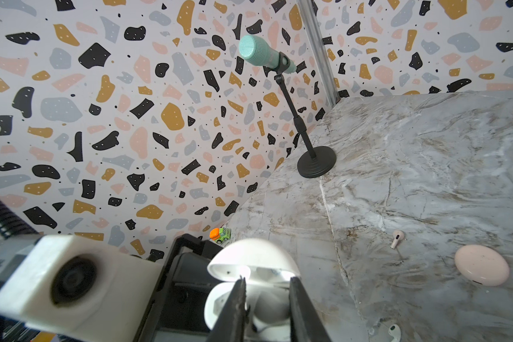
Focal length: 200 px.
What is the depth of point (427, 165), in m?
0.412
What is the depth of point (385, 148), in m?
0.498
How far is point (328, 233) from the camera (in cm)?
41.8
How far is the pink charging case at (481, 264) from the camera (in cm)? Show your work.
Physical size ≈ 4.7 cm
Edge pixels: (475, 282), (488, 247)
Apparent size = √((488 - 475)² + (282 - 247)²) = 37 px
Distance = focal length × physical size / apparent size = 200 × 4.7 / 37 = 25.4 cm
